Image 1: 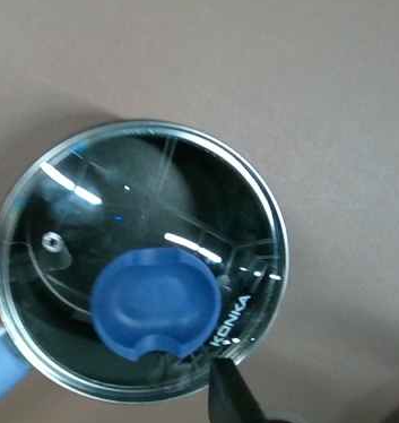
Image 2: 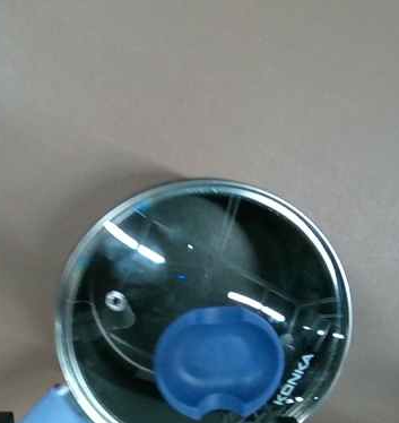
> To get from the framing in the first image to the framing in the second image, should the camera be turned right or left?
Left
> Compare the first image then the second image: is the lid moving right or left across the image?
Right
